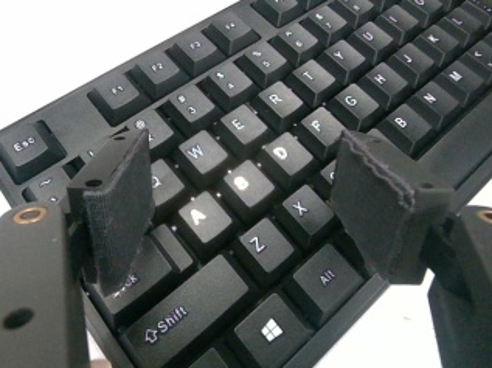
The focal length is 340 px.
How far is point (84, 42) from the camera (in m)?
0.164
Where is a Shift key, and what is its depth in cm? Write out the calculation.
Position in the image: (196, 311)
Edges: (169, 296), (205, 341)
Size in pixels = sqrt((205 - 169)^2 + (341 - 296)^2) = 58 px
Actual size ≈ 1.6 cm
Distance = focal length * actual size / size in pixels = 340 * 1.6 / 58 = 9.4 cm
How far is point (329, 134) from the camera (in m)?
0.124
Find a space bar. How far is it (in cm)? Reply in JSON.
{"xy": [461, 151], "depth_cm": 12.7}
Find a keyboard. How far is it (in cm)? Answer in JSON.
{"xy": [308, 73], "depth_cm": 13.5}
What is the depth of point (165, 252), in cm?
10.5
